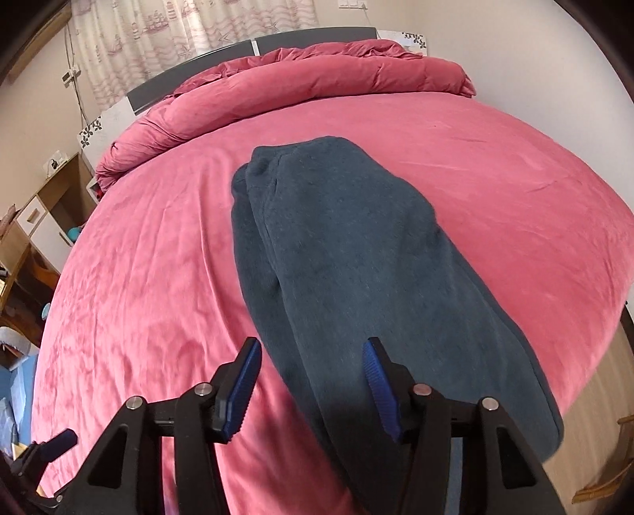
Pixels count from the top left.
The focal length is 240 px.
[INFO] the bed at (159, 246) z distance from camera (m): 0.320
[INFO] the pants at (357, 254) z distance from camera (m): 0.205
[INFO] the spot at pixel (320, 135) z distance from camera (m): 0.460
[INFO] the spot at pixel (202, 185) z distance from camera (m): 0.411
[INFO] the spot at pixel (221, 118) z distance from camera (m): 0.669
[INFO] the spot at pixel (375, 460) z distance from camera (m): 0.125
